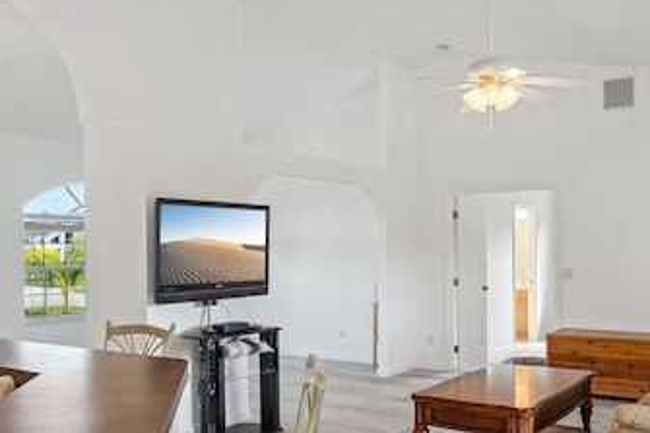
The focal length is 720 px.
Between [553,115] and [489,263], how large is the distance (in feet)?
7.45

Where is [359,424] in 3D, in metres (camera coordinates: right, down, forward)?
(0.28, 1.64, 5.66)

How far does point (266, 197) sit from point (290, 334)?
1.80 m

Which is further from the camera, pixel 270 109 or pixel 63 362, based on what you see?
pixel 270 109

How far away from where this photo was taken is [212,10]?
5.59 m

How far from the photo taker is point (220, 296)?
5407 millimetres

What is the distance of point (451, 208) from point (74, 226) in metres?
4.52

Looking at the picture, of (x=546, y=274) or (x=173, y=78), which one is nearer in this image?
(x=173, y=78)

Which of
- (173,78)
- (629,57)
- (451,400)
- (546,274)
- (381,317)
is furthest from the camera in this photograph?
(546,274)

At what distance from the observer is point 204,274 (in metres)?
5.32

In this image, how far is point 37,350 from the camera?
2.89 m

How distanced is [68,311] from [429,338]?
4283 mm

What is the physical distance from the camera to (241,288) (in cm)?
559

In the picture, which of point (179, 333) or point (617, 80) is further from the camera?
point (617, 80)

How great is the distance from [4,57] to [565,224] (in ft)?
17.6

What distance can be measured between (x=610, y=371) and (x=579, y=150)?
7.22 ft

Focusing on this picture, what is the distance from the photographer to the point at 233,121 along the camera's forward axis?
18.8 feet

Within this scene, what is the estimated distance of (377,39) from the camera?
7.01 metres

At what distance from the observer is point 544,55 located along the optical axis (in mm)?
6827

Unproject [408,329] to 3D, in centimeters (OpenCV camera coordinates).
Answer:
(94, 126, 794)

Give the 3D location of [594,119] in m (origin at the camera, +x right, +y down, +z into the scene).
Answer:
(2.68, -0.96, 6.91)

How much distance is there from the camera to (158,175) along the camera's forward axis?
201 inches

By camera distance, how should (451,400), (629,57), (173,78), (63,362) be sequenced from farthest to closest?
1. (629,57)
2. (173,78)
3. (451,400)
4. (63,362)
